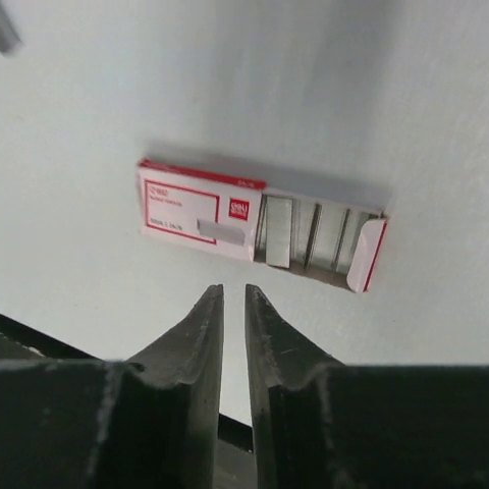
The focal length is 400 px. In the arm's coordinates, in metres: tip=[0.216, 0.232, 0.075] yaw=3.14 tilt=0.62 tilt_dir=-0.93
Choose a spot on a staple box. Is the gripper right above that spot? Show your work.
Staple box: at (202, 212)
Spot straight below the gripper: (276, 243)
Error right in the picture ~ -0.037 m
Error up in the picture ~ 0.012 m
Picture right, in the arm's axes = (cos(yaw), sin(yaw)) = (cos(3.14), sin(3.14)) = (-1.000, 0.002)
Picture up, in the arm's axes = (-sin(yaw), cos(yaw)) = (-0.002, -1.000)
Move = error right * picture right + error up * picture up = -0.037 * (-1.000, 0.002) + 0.012 * (-0.002, -1.000) = (0.037, -0.012) m
New position = tip + move = (0.216, 0.232) + (0.037, -0.012) = (0.253, 0.220) m
Distance to move = sqrt(0.037**2 + (-0.012)**2) = 0.039 m
Lined up (within 0.02 m)? 0.039 >= 0.02, so no
